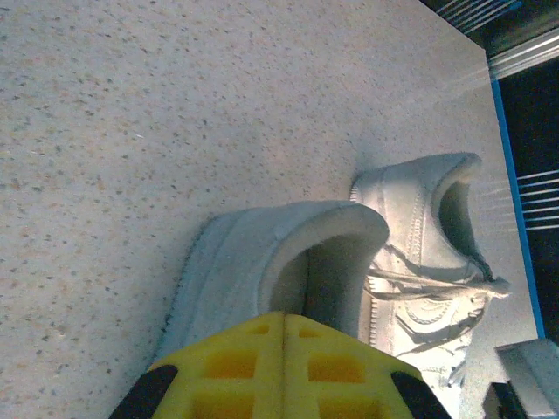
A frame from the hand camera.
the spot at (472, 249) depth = 29.9 cm
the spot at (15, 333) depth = 16.8 cm
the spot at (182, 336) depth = 18.8 cm
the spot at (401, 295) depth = 30.3 cm
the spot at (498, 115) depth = 75.2 cm
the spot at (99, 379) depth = 18.7 cm
